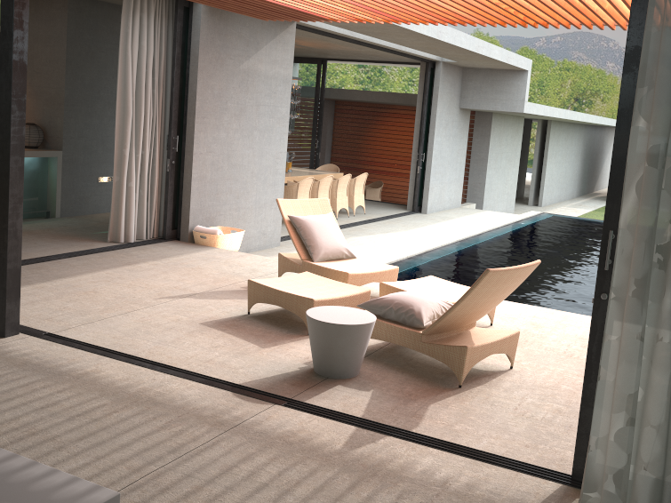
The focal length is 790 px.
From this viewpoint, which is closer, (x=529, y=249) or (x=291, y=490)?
(x=291, y=490)

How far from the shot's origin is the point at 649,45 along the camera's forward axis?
3.28 metres

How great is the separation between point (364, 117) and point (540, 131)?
764 centimetres

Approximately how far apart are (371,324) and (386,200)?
1963 cm

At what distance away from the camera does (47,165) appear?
10500mm

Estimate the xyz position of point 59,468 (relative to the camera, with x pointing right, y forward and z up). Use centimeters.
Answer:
(-126, 366, -99)

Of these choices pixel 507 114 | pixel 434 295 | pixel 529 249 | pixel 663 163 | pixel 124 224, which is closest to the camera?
pixel 663 163

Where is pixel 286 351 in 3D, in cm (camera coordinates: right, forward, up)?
(-35, 571, -72)

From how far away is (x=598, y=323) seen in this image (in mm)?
3798

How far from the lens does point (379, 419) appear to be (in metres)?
4.58

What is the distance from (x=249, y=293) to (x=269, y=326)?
1.37 ft

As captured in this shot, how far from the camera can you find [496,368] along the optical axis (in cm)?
571

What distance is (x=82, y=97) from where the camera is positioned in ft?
34.8

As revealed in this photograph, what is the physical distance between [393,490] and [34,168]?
814cm

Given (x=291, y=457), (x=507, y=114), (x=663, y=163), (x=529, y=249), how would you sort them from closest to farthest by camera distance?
(x=663, y=163), (x=291, y=457), (x=529, y=249), (x=507, y=114)

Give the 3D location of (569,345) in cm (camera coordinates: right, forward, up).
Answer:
(192, 647, -77)

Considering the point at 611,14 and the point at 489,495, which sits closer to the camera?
the point at 489,495

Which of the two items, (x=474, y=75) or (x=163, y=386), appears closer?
(x=163, y=386)

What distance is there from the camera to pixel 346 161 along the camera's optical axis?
22722mm

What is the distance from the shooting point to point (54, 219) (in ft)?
34.1

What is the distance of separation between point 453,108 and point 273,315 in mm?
11936

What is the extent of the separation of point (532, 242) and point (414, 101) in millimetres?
5561

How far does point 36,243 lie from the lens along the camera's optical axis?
8783 millimetres
